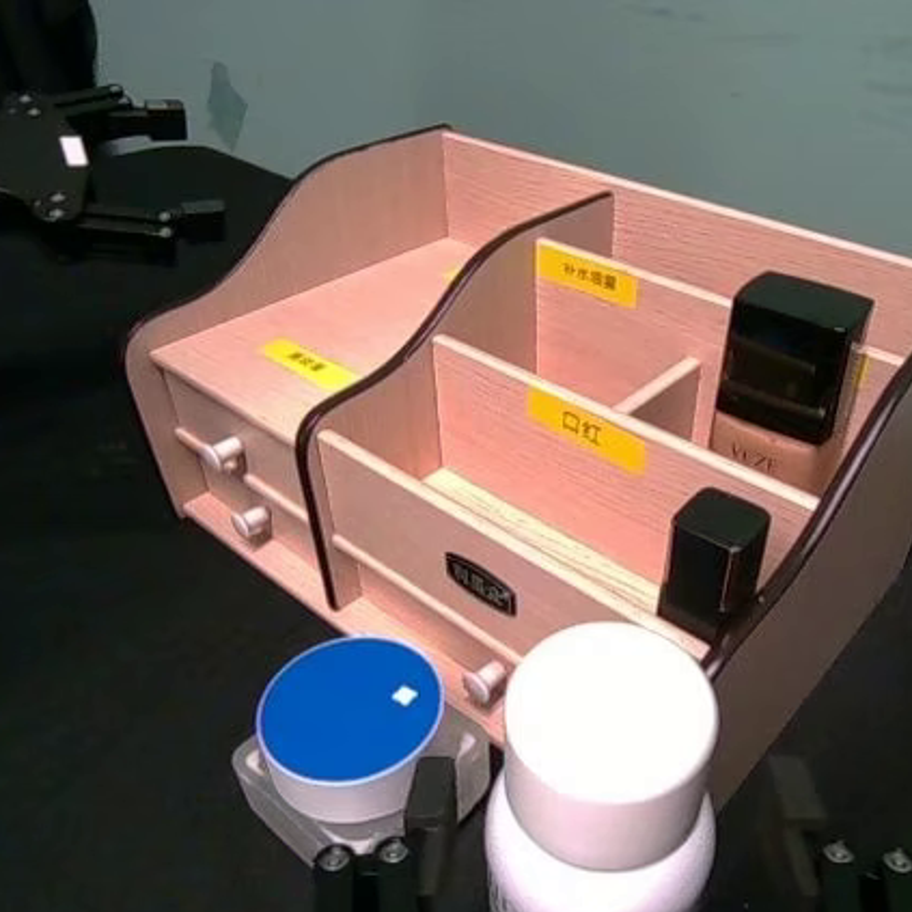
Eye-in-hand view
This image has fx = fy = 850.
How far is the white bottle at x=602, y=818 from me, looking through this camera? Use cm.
Approx. 13.0 cm.
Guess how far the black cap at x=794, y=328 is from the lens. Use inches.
Approx. 9.7 in.
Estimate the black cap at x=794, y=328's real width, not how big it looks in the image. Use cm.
Approx. 3.7 cm.
